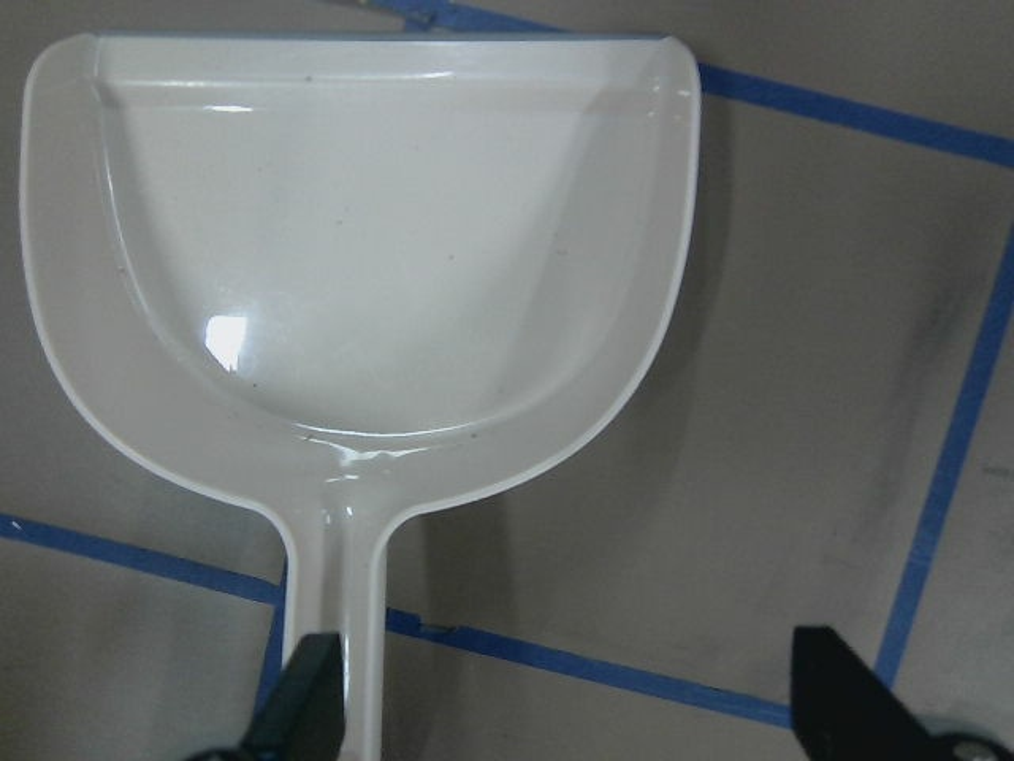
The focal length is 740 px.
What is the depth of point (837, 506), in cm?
29.2
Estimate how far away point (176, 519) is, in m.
0.301
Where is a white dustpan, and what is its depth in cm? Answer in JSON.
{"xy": [350, 281], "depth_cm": 28.7}
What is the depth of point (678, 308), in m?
0.286
